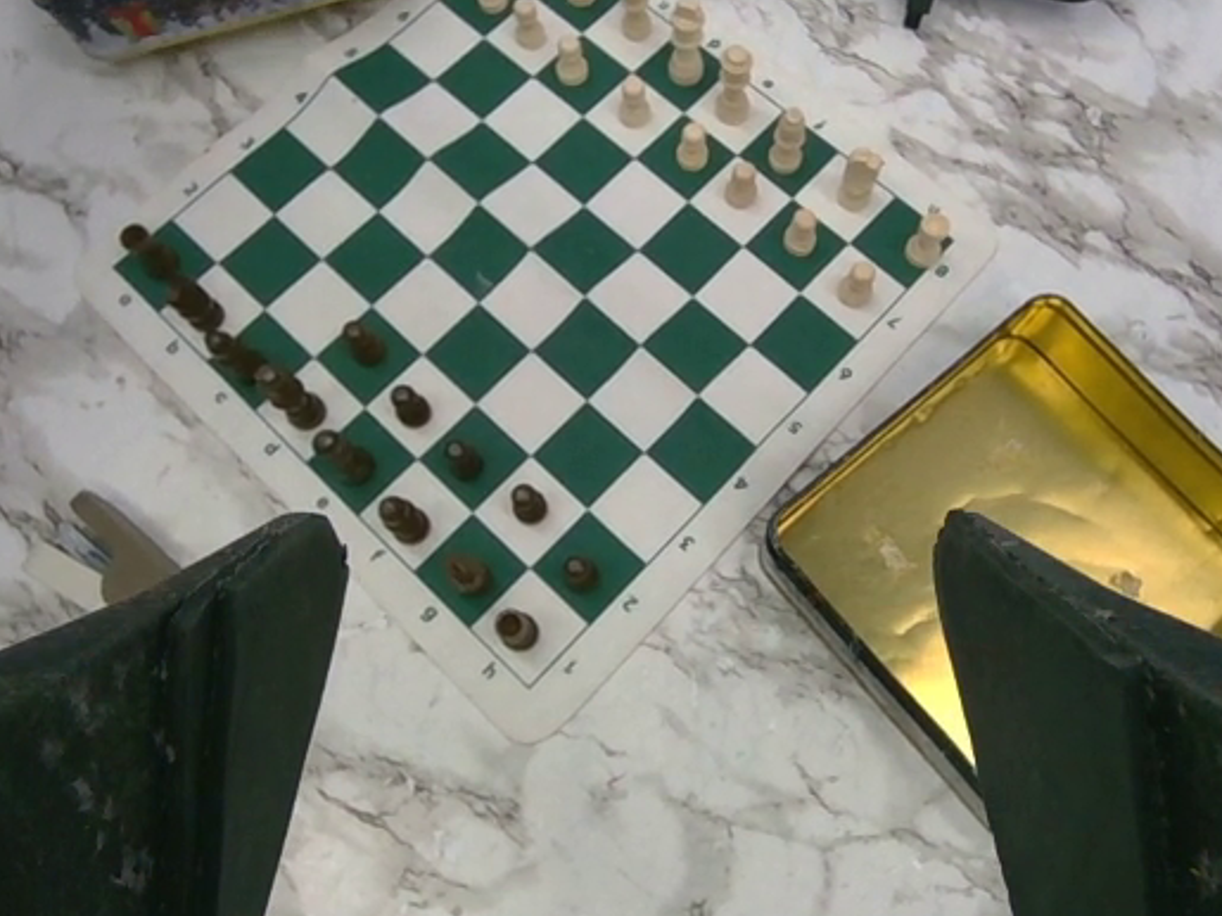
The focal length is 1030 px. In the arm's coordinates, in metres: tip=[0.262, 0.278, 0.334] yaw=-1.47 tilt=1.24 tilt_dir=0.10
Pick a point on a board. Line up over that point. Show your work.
Board: pixel (444, 205)
Going straight down, the gripper lands at: (659, 711)
Offset right in the picture ~ -0.108 m
Offset up in the picture ~ 0.244 m
Picture right, in the arm's axes = (cos(yaw), sin(yaw)) = (cos(-1.47), sin(-1.47)) = (0.101, -0.995)
Picture up, in the arm's axes = (-sin(yaw), cos(yaw)) = (0.995, 0.101)
Move = offset right * picture right + offset up * picture up = -0.108 * (0.101, -0.995) + 0.244 * (0.995, 0.101) = (0.232, 0.132) m
Goal = tip + move = (0.262, 0.278) + (0.232, 0.132) = (0.494, 0.410) m
Length of the move = sqrt(0.232**2 + 0.132**2) = 0.267 m
Lined up before moving (within 0.02 m)? 0.267 >= 0.02, so no
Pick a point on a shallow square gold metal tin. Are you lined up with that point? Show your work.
Shallow square gold metal tin: pixel (1038, 442)
Going straight down, the gripper lands at: (659, 711)
Offset right in the picture ~ 0.177 m
Offset up in the picture ~ 0.119 m
Picture right, in the arm's axes = (cos(yaw), sin(yaw)) = (cos(-1.47), sin(-1.47)) = (0.101, -0.995)
Picture up, in the arm's axes = (-sin(yaw), cos(yaw)) = (0.995, 0.101)
Move = offset right * picture right + offset up * picture up = 0.177 * (0.101, -0.995) + 0.119 * (0.995, 0.101) = (0.136, -0.164) m
Goal = tip + move = (0.262, 0.278) + (0.136, -0.164) = (0.398, 0.114) m
Length of the move = sqrt(0.136**2 + (-0.164)**2) = 0.213 m
Lined up (within 0.02 m)? 0.213 >= 0.02, so no
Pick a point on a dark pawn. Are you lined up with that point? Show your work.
Dark pawn: pixel (409, 406)
Going straight down, the gripper lands at: (659, 711)
Offset right in the picture ~ -0.115 m
Offset up in the picture ~ 0.134 m
Picture right, in the arm's axes = (cos(yaw), sin(yaw)) = (cos(-1.47), sin(-1.47)) = (0.101, -0.995)
Picture up, in the arm's axes = (-sin(yaw), cos(yaw)) = (0.995, 0.101)
Move = offset right * picture right + offset up * picture up = -0.115 * (0.101, -0.995) + 0.134 * (0.995, 0.101) = (0.122, 0.128) m
Goal = tip + move = (0.262, 0.278) + (0.122, 0.128) = (0.384, 0.406) m
Length of the move = sqrt(0.122**2 + 0.128**2) = 0.177 m
Lined up (within 0.02 m)? 0.177 >= 0.02, so no
